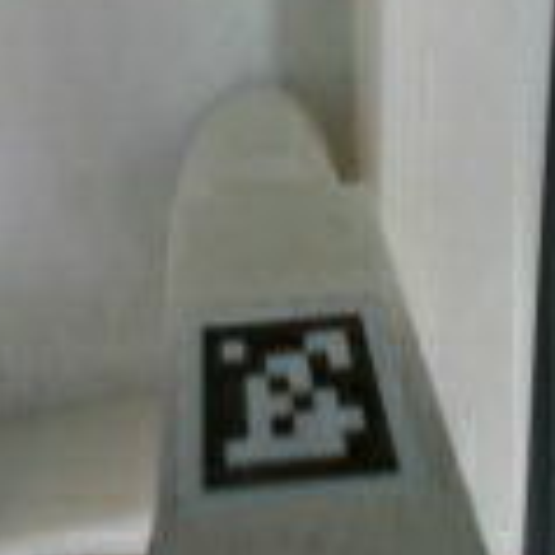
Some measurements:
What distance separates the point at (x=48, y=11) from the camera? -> around 13.3cm
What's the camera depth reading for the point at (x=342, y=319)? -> around 8.6cm
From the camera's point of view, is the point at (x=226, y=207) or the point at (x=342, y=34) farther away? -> the point at (x=342, y=34)
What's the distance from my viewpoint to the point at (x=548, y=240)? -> around 15.6cm
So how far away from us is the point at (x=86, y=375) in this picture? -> around 15.1cm
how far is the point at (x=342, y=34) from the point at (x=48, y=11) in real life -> around 5.5cm
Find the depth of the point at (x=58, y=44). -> around 13.5cm
